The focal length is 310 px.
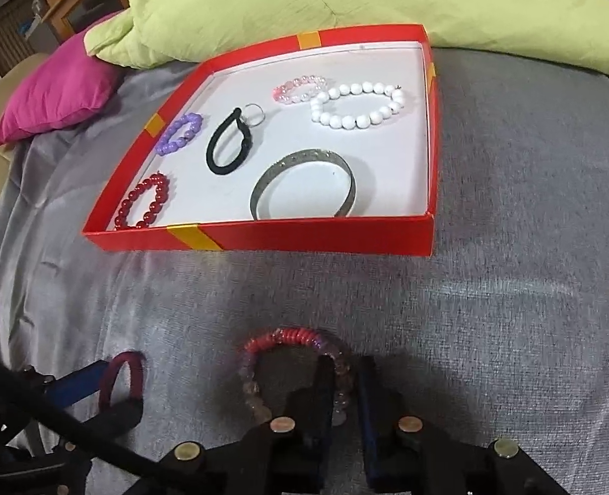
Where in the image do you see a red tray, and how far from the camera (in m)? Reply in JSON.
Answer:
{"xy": [285, 238], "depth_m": 0.154}

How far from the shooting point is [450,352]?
0.114 metres

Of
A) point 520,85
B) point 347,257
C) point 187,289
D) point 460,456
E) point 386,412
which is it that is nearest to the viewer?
point 460,456

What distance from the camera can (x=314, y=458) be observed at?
6.5cm

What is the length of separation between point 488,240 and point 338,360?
9.5cm

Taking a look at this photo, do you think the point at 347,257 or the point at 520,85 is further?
the point at 520,85

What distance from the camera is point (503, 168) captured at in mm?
157

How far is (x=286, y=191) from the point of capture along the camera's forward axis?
0.186m

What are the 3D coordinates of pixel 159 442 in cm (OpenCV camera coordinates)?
(-8.3, 10.2, 13.2)

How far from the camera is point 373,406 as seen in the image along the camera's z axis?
0.272 ft

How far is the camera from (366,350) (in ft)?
0.413

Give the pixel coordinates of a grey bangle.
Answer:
(303,188)

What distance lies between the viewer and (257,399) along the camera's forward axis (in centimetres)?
12.9

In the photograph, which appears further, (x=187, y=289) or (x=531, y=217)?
(x=187, y=289)

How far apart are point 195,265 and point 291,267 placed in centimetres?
6.6

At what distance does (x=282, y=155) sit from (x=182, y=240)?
0.087m

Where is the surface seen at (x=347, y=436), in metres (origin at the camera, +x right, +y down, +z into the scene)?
(0.016, 0.077, 0.109)

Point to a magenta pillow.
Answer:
(54,90)

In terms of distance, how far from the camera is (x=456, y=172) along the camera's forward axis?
164mm

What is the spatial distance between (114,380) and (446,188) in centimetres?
23.4
